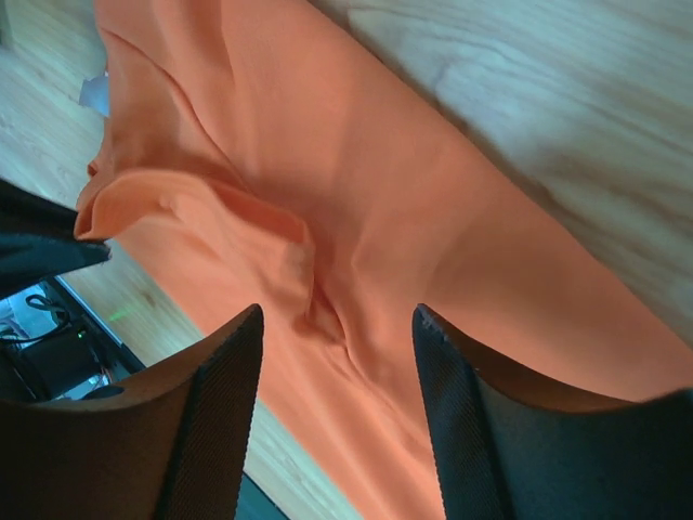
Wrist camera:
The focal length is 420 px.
- I'd like the distance from the camera to point [519, 322]. (in centimeters) Round it.
= 14
- In this image, which is closer: point [192, 148] or point [232, 430]?
= point [232, 430]
- Which one is more in the foreground, point [332, 380] or point [444, 419]?
= point [444, 419]
- What's the camera depth reading for point [499, 184] (centimeters)? Round it.
= 13
- I'd like to know the distance between point [232, 430] and point [519, 322]. (in centimeters) Round it.
= 10
- How far away from the viewer does point [498, 39] sit (centimeters)? Round it.
= 12
